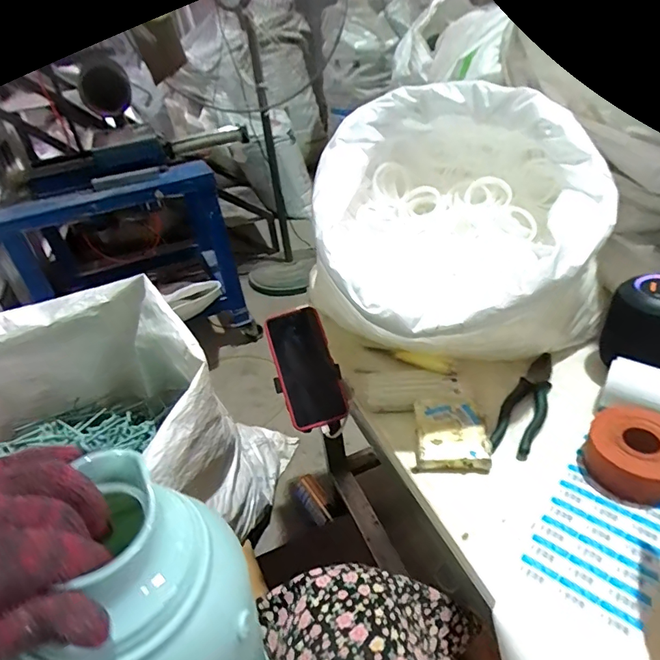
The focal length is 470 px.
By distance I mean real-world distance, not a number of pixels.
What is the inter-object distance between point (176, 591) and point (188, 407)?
490mm

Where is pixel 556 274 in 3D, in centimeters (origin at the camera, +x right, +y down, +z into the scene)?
(23.6, -5.8, 48.6)

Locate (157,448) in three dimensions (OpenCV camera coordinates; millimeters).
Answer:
(-255, 175, 688)

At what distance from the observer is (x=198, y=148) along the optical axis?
162.0 cm

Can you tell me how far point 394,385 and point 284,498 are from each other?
74.8 centimetres

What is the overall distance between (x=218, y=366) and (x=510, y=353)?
130.7 centimetres

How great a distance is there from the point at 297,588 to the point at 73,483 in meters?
0.320

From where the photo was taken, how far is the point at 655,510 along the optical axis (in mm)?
490

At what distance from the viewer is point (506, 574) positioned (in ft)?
1.493

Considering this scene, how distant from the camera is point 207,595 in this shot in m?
0.272

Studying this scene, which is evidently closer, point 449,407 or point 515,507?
point 515,507

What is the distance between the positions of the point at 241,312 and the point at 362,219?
121.9cm

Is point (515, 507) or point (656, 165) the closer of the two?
point (515, 507)

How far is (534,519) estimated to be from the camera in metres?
0.500

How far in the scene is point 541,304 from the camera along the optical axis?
51.7 centimetres

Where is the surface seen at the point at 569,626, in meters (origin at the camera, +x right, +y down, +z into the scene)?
(0.212, 0.263, 0.414)

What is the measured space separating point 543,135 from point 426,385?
1.179 feet

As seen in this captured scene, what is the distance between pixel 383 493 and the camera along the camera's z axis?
1.124 metres

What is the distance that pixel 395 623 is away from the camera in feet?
1.459

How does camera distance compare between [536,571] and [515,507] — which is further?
[515,507]

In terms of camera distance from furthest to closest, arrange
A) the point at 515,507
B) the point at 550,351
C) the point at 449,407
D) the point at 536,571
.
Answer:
the point at 550,351, the point at 449,407, the point at 515,507, the point at 536,571

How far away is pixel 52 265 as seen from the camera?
2524mm

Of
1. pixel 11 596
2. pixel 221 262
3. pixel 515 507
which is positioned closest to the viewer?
pixel 11 596
